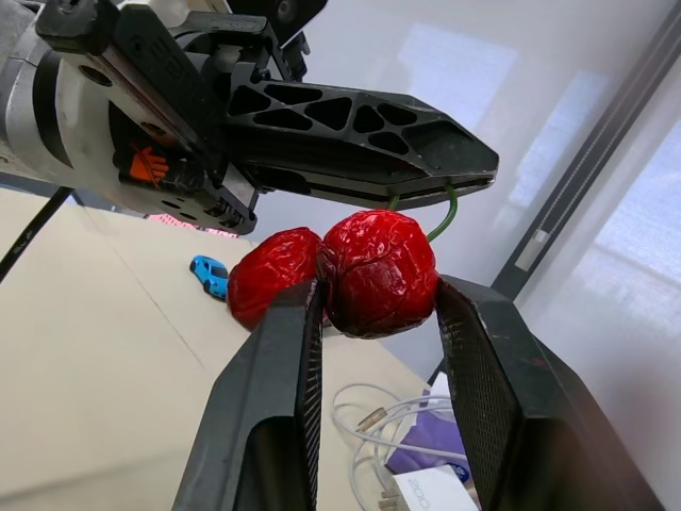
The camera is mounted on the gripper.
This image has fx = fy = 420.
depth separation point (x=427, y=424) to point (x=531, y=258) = 29.2 cm
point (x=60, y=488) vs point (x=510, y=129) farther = point (x=510, y=129)
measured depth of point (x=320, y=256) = 10.2 cm
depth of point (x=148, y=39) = 8.8 cm
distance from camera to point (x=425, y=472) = 38.1 cm
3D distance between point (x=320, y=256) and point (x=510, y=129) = 81.3 cm
